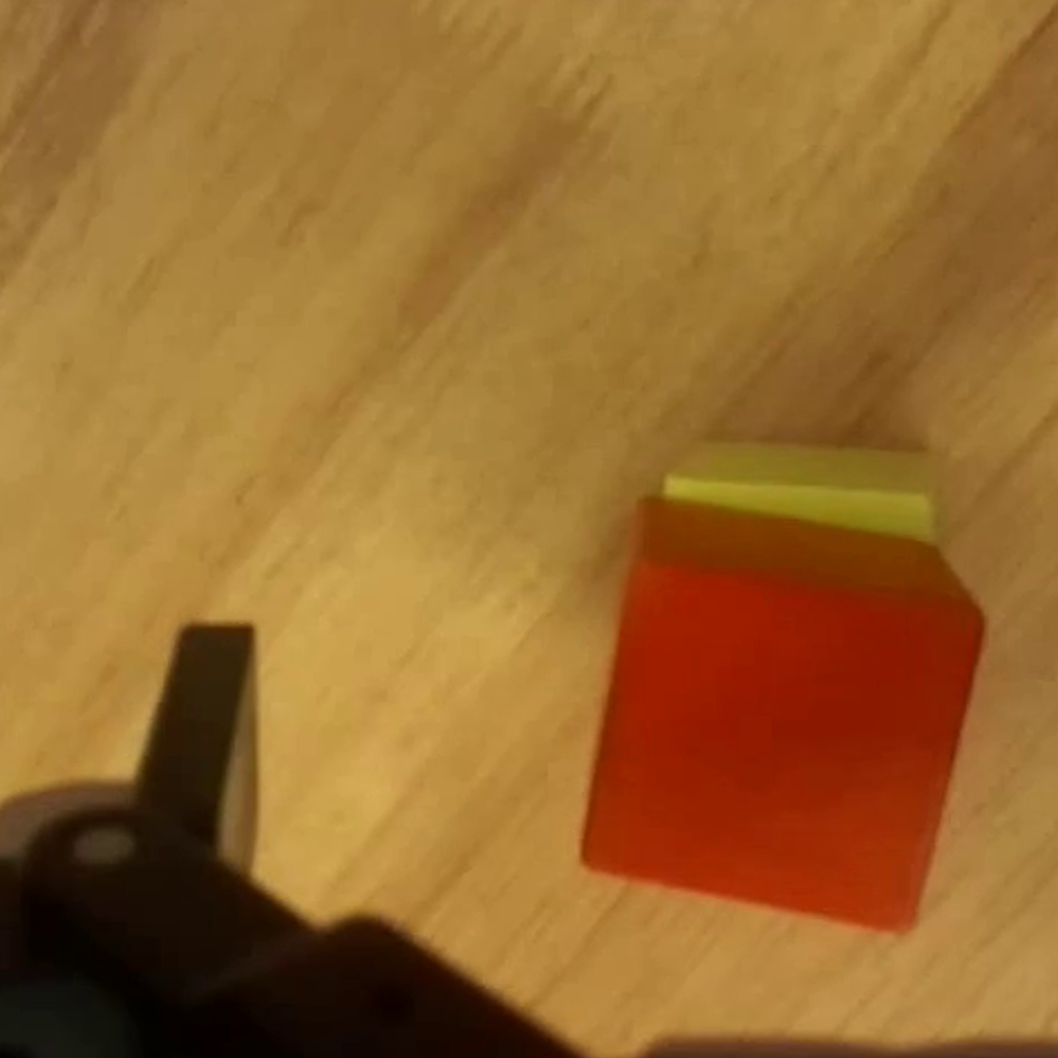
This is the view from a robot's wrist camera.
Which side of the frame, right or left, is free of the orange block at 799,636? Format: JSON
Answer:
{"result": "left"}
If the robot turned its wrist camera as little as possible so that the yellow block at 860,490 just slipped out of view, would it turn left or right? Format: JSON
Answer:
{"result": "left"}
